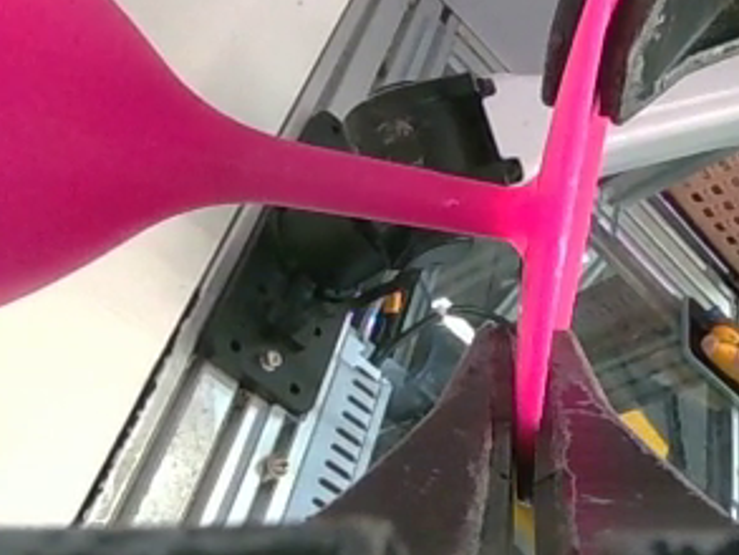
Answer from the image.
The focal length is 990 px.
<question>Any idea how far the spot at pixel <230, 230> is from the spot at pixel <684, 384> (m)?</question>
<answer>Straight line: 0.466 m.</answer>
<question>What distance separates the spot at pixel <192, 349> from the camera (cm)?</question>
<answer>I'd say 51.2 cm.</answer>
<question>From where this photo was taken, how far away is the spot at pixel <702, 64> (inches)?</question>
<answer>Roughly 6.5 in.</answer>
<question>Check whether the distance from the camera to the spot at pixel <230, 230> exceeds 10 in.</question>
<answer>Yes</answer>
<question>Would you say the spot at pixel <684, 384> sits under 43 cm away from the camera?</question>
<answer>No</answer>
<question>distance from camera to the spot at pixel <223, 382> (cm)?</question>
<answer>Looks like 51.7 cm.</answer>
